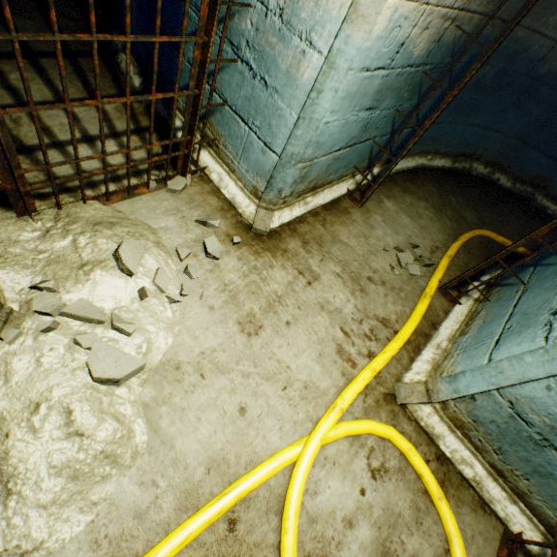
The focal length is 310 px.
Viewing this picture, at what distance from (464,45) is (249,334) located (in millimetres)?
2782

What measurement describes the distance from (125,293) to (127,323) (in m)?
0.19

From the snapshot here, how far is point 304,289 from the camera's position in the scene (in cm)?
243

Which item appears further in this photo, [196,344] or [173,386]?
[196,344]

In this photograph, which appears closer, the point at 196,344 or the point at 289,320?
the point at 196,344

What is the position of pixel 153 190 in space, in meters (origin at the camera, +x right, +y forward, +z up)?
(-0.95, 2.31, 0.67)

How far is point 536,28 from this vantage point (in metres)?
2.95

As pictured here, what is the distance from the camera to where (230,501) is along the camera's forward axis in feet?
5.00

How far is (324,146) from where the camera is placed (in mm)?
2193

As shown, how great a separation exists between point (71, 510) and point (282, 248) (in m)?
1.97

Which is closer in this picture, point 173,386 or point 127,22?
point 127,22

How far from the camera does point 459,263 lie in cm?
341

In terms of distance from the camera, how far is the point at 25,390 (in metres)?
1.32

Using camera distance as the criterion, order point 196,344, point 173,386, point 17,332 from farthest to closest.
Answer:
point 196,344 > point 173,386 > point 17,332

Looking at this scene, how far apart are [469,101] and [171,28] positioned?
126 inches

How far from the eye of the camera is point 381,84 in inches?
79.5

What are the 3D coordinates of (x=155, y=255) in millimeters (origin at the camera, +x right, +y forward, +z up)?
(-807, 2000, 154)

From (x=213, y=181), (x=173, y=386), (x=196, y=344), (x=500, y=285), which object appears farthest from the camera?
(x=500, y=285)

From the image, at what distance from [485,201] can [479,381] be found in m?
3.53

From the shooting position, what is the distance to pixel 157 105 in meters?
2.73

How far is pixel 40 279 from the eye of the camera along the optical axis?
65.4 inches

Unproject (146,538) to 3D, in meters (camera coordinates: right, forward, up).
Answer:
(-0.59, 1.39, -1.15)

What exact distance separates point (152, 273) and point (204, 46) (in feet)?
4.42
